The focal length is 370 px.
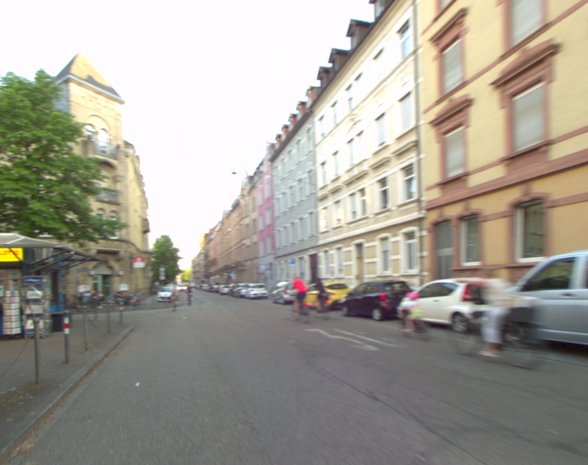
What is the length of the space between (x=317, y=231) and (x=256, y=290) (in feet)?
27.4

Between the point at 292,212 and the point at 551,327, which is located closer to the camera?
the point at 551,327

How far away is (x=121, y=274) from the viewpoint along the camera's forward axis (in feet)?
97.1

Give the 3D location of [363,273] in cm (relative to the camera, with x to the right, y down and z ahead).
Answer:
(449, 276, 2407)

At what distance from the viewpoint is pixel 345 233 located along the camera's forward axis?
26.1 m

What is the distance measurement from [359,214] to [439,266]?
7.93 metres

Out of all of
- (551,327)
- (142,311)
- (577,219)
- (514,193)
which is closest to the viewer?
(551,327)

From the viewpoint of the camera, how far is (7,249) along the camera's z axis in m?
9.42

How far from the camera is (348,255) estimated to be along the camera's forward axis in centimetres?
2561

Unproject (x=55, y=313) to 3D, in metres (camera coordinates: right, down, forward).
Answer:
(-8.64, 2.92, 12.75)

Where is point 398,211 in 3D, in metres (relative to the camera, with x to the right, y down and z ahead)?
(5.49, -0.97, 20.13)

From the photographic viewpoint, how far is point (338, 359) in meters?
7.31

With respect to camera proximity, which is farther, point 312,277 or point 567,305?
point 312,277

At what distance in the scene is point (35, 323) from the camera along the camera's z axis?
9880 mm

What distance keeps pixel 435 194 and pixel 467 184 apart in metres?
1.98

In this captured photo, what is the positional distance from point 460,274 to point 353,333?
23.2 feet

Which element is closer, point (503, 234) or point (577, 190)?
point (577, 190)

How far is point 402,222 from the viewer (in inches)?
763

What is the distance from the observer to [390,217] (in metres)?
20.8

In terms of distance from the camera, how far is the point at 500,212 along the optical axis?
14.0 metres

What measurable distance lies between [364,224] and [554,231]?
12177 millimetres

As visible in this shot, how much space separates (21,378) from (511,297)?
8.53 m

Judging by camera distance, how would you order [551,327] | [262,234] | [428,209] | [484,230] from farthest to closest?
[262,234]
[428,209]
[484,230]
[551,327]
